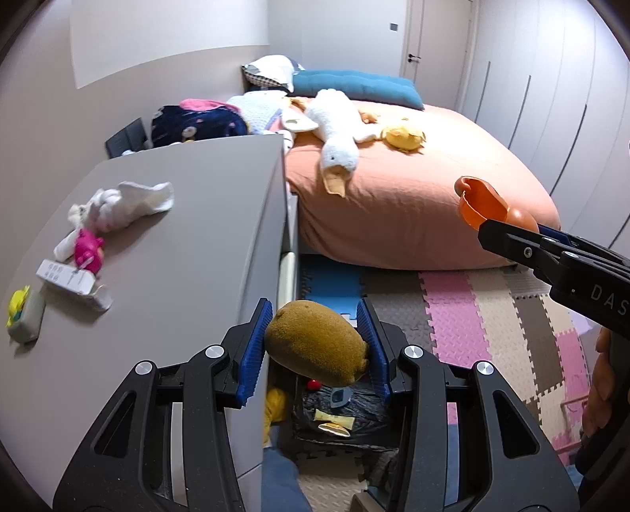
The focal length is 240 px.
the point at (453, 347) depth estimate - 0.856 m
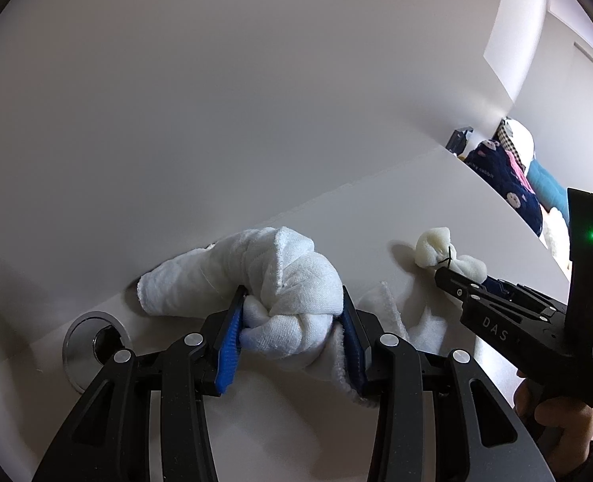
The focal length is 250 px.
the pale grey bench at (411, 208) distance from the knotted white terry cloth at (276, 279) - 0.223 m
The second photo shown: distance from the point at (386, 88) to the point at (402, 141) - 0.117 m
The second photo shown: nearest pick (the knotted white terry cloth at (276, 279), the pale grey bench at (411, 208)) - the knotted white terry cloth
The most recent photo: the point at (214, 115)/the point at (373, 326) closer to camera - the point at (373, 326)
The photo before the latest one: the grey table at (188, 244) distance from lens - 0.224 m
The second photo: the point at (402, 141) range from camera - 0.275 m
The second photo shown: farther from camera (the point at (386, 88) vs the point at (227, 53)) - the point at (386, 88)
